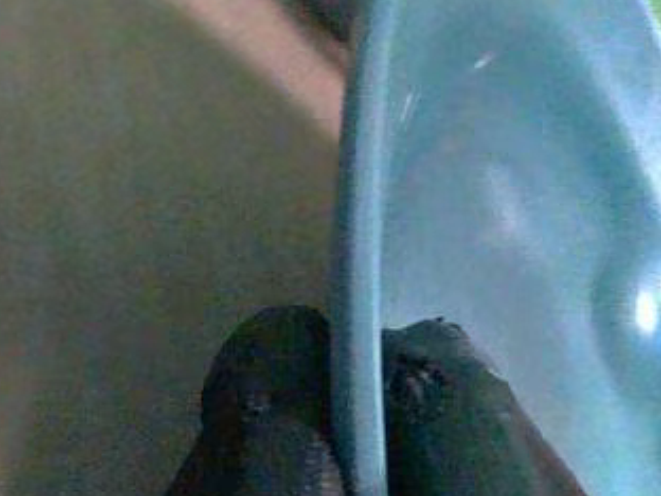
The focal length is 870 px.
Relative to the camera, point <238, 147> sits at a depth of 6.8 inches.
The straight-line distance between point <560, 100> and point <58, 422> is 5.5 inches.
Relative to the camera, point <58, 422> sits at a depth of 4.1 inches.
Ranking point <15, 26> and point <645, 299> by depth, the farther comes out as point <645, 299>.
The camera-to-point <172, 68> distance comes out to 6.7 inches.
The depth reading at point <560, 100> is 7.9 inches.
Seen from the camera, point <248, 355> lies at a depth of 3.0 inches.
